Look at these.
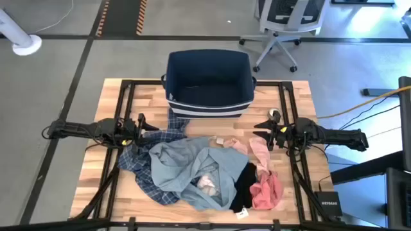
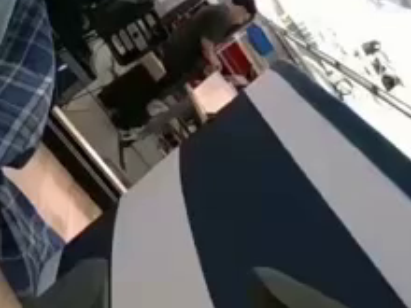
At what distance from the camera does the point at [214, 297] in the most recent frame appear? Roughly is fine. 11 in
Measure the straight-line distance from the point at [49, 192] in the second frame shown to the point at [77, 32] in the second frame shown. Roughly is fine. 7 in
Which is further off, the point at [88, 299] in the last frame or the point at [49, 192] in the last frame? the point at [49, 192] in the last frame
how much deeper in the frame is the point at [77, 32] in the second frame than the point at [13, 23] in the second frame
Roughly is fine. 7 in
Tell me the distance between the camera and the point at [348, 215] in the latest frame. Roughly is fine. 11 in
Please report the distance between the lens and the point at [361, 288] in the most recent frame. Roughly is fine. 9 in
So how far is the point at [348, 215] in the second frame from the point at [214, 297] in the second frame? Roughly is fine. 3 in
